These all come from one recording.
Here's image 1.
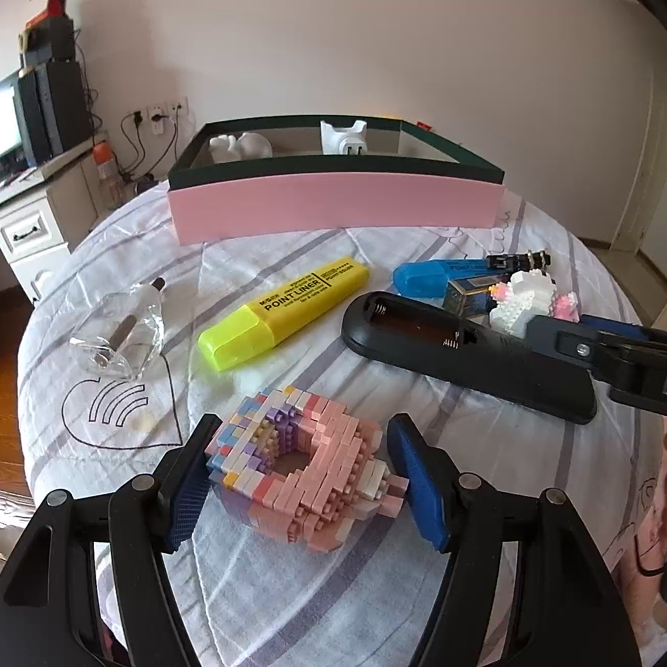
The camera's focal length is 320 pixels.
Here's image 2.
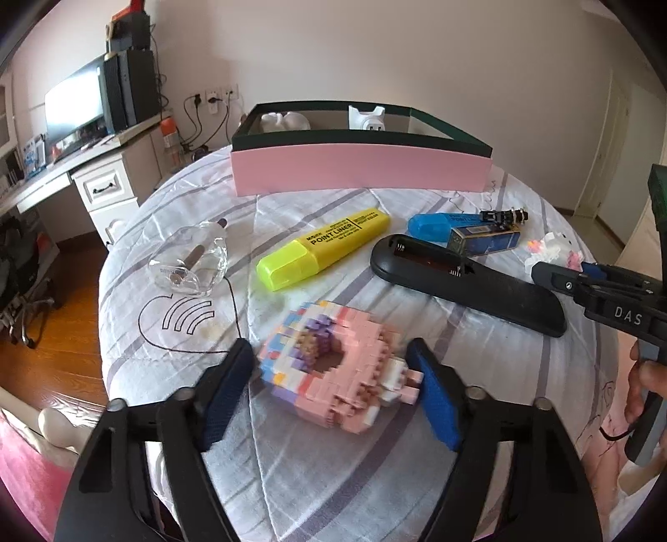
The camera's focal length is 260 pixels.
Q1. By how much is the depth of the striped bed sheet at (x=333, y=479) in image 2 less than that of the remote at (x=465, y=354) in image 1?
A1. 5.6cm

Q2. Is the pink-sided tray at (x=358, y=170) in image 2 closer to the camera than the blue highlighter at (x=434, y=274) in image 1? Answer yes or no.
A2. no

